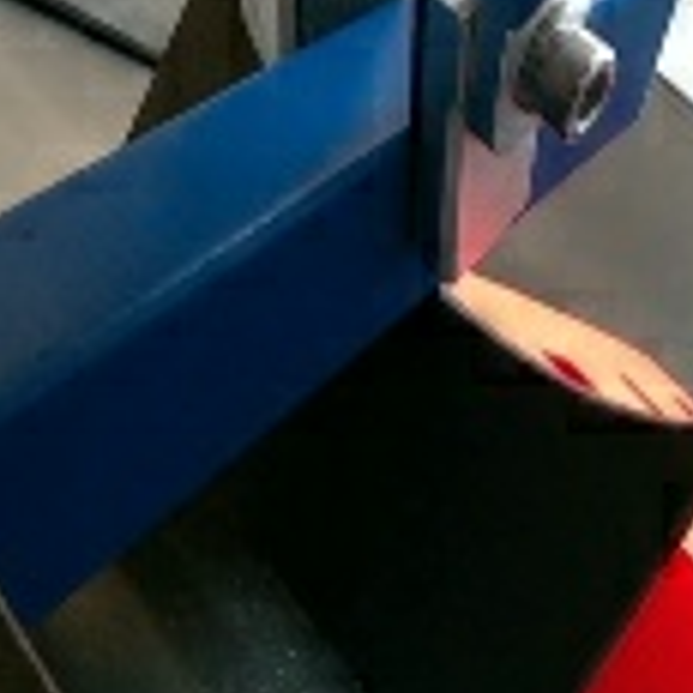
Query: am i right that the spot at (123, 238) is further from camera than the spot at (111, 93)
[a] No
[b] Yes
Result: a
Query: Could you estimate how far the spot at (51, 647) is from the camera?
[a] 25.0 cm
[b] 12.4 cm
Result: b
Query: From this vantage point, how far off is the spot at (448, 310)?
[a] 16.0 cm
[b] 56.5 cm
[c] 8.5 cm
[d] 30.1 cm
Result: a
